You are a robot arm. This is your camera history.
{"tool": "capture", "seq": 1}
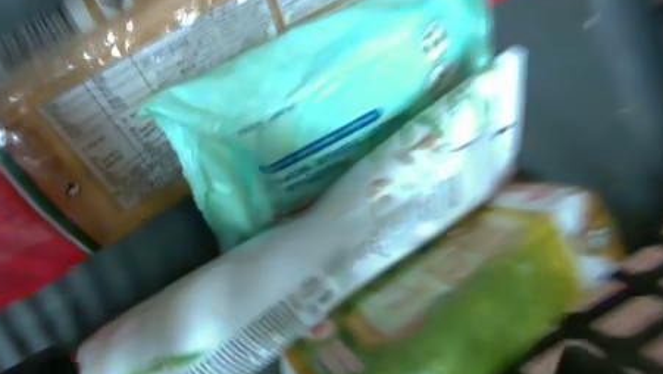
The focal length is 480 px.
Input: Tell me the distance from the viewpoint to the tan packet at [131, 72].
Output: Roughly 156 millimeters.
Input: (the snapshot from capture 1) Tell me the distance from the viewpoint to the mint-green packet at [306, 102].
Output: Roughly 170 millimeters.
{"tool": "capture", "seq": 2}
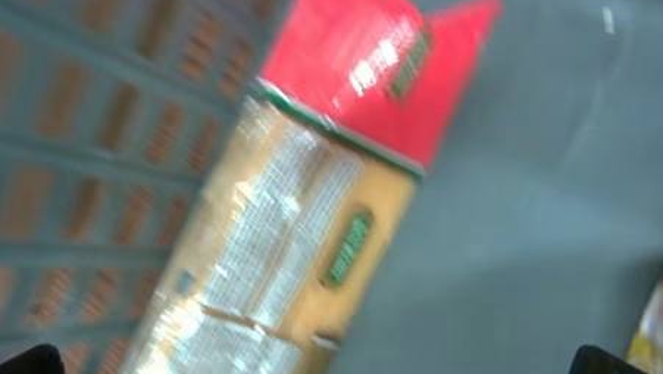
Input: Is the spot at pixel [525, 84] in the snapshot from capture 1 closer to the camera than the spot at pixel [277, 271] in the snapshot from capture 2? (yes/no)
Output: No.
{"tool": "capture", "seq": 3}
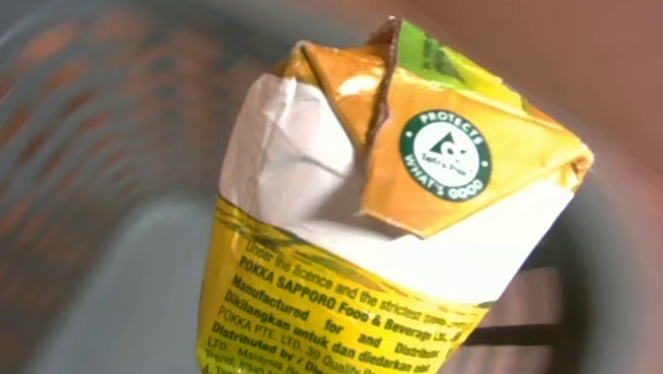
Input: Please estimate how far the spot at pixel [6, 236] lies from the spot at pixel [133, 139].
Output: Roughly 90 millimeters.
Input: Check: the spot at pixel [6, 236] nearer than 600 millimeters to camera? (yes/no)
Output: Yes.
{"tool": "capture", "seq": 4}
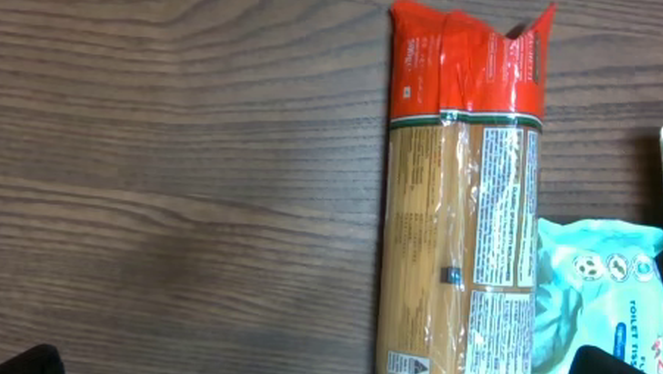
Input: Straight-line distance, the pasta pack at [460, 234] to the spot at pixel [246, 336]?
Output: Roughly 131 millimeters.
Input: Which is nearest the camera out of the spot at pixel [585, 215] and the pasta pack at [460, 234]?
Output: The pasta pack at [460, 234].
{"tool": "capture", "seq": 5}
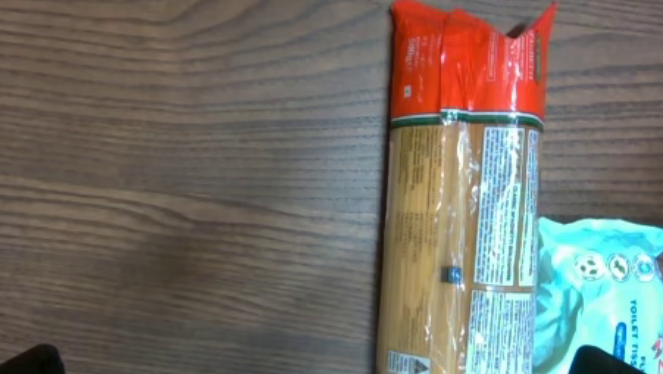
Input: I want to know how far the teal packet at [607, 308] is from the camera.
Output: Roughly 246 millimeters.
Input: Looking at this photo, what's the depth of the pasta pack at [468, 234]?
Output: Roughly 231 millimeters.
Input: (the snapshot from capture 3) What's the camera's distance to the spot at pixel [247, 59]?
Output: Roughly 210 millimeters.
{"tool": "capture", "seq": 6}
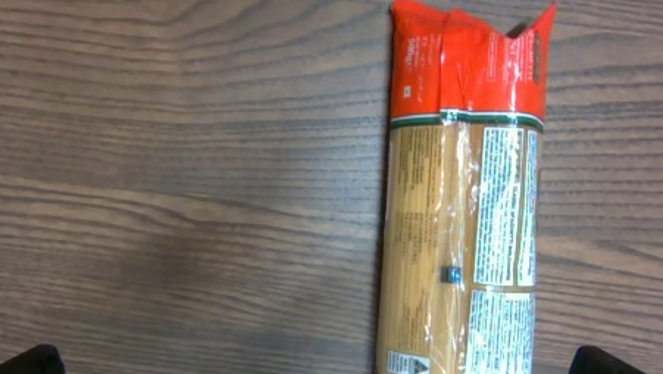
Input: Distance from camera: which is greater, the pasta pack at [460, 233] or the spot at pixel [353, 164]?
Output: The spot at pixel [353, 164].
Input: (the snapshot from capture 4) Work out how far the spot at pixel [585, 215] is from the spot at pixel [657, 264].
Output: Roughly 44 millimeters.
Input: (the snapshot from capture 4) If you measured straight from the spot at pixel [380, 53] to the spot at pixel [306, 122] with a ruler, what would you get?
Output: Roughly 58 millimeters.
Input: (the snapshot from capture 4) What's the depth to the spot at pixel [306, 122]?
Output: Roughly 273 millimeters.
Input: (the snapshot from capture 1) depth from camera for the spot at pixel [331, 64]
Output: Roughly 170 millimeters.
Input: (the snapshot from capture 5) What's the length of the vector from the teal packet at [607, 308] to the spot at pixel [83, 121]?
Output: Roughly 302 millimeters.
